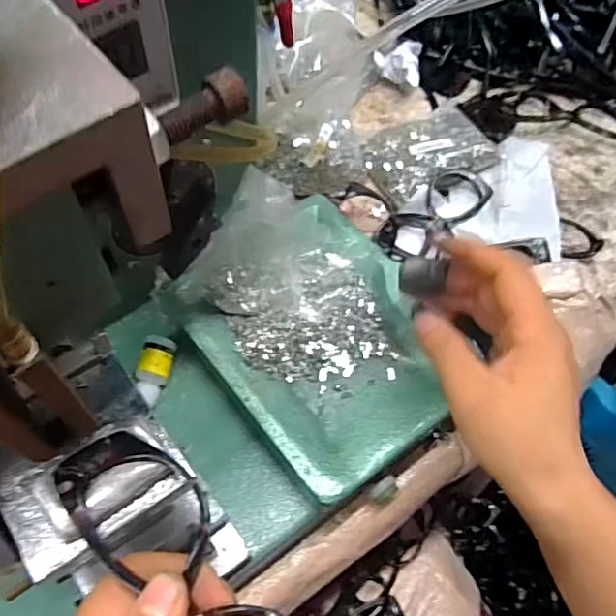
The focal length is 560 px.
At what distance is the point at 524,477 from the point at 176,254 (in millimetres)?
242

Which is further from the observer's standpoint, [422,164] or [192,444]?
[422,164]

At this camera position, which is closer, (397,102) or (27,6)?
(27,6)

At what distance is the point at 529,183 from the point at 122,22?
44.6 centimetres

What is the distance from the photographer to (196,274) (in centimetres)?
40.0

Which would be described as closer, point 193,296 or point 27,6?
point 27,6

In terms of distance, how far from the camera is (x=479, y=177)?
575 millimetres

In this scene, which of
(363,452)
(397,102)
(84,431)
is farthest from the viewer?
(397,102)

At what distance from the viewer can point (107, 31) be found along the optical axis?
252 mm

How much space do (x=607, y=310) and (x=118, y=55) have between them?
43.3 cm

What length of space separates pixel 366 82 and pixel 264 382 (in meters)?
0.422

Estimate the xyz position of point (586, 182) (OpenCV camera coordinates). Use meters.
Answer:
(0.276, -0.121, 0.620)

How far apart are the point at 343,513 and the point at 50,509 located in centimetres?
23.6

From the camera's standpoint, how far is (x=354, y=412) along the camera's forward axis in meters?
0.372

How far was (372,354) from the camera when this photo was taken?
0.398m

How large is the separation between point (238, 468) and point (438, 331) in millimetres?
158

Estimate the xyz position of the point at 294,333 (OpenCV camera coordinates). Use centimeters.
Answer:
(-1.2, 2.1, 39.2)

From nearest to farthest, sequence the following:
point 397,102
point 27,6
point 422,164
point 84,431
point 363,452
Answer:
1. point 27,6
2. point 84,431
3. point 363,452
4. point 422,164
5. point 397,102

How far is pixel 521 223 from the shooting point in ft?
1.812

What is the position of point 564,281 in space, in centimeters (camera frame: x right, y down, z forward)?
(20.5, -1.7, 48.8)

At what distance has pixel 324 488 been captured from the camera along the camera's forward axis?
33.0cm

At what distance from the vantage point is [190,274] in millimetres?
400

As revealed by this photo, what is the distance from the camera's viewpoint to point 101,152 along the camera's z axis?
12.8 cm
